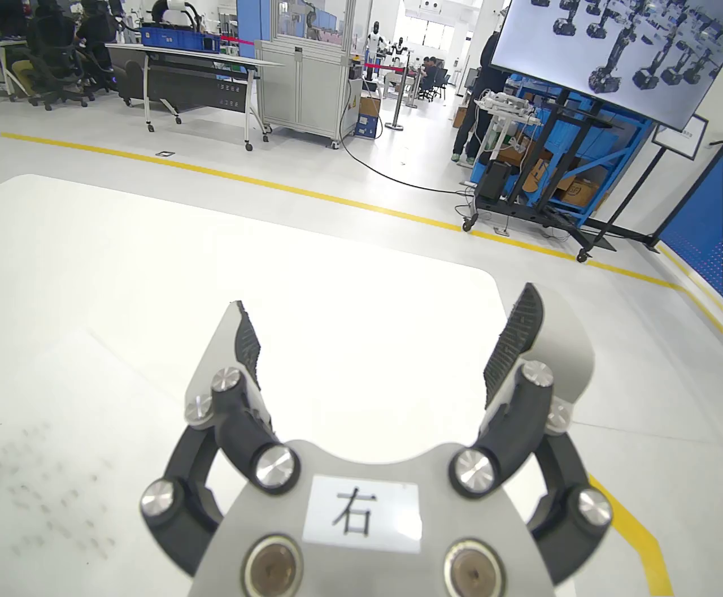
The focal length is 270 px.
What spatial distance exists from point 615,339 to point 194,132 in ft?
13.434

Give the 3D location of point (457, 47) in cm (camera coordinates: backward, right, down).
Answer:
(-495.9, 172.5, -455.1)

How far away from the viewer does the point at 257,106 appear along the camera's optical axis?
2816mm

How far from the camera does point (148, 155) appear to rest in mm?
2277

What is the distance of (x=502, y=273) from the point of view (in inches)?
71.62

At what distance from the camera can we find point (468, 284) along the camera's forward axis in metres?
0.485

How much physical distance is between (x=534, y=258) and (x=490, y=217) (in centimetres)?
58.0

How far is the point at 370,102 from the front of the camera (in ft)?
11.081

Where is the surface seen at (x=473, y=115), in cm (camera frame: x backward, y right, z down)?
(-307.7, 123.2, -195.6)

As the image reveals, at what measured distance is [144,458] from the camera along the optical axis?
0.730ft

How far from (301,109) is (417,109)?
362.0cm

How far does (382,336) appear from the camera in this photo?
0.371 m

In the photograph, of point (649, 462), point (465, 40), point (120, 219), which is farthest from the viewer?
point (465, 40)

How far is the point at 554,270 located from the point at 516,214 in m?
0.565

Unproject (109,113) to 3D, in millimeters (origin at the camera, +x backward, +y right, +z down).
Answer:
(-2939, -3153, -2076)

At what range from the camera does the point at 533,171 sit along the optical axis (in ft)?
7.704

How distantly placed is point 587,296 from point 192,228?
221.6 centimetres

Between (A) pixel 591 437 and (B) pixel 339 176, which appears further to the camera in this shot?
(B) pixel 339 176

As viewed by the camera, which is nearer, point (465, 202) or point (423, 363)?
point (423, 363)

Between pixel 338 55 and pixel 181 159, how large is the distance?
69.30 inches

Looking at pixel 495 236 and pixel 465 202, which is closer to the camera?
pixel 495 236

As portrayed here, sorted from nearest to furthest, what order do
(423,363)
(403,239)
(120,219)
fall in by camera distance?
(423,363) → (120,219) → (403,239)

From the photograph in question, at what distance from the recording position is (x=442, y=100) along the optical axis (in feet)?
17.981
